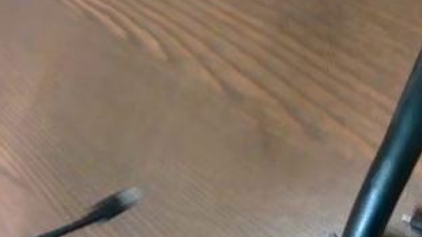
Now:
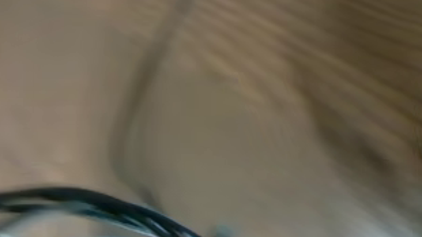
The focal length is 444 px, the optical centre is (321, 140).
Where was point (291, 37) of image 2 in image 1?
[333, 68]
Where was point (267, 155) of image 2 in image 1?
[296, 181]
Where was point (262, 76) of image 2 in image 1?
[294, 101]
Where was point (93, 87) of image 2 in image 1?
[58, 83]
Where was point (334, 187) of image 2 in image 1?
hidden
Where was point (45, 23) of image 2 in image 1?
out of view
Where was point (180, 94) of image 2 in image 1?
[185, 106]
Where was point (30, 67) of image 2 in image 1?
out of view
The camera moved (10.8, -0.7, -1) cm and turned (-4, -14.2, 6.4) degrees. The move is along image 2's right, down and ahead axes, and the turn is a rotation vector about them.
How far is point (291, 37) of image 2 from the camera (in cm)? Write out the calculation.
In image 1: (333, 68)
Lens distortion: small
With the camera's turn undone = (333, 68) rotated by (4, 14.2, -6.4) degrees = (436, 25)
Disparity in x = 436 - 291 = 145 px
Pixels from centre = 436 - 321 = 115 px
Depth = (focal length × move right - pixels from centre × move ahead) / disparity = (444 × 10.8 - 115 × (-1)) / 145 = (4795.2 - (-115)) / 145 = 4910.2 / 145 = 33.9 cm
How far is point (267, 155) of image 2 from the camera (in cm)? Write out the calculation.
In image 1: (296, 181)
Lens distortion: small
With the camera's turn undone = (296, 181) rotated by (4, 14.2, -6.4) degrees = (410, 147)
Disparity in x = 410 - 267 = 143 px
Pixels from centre = 410 - 321 = 89 px
Depth = (focal length × move right - pixels from centre × move ahead) / disparity = (444 × 10.8 - 89 × (-1)) / 143 = (4795.2 - (-89)) / 143 = 4884.2 / 143 = 34.2 cm
